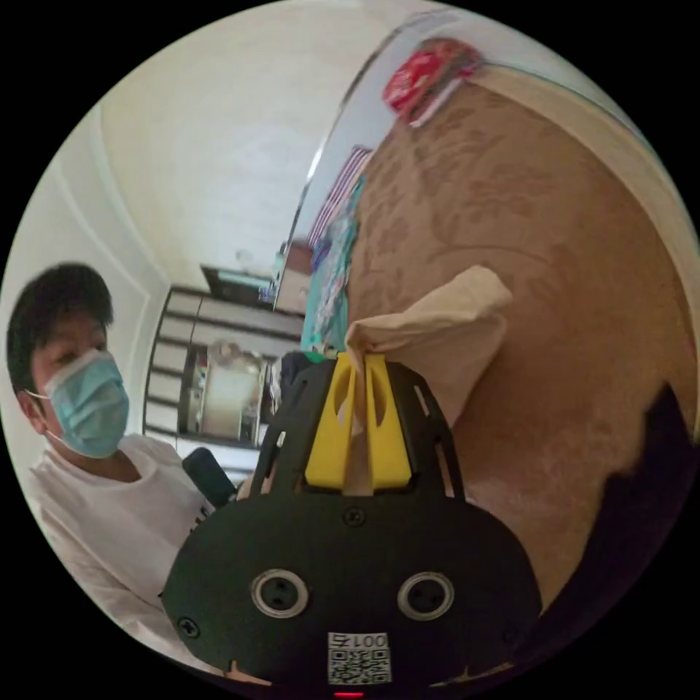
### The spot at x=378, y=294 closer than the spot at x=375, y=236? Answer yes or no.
Yes.

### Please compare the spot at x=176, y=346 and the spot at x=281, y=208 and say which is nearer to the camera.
The spot at x=281, y=208.

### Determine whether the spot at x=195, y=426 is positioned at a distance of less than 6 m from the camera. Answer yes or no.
Yes.

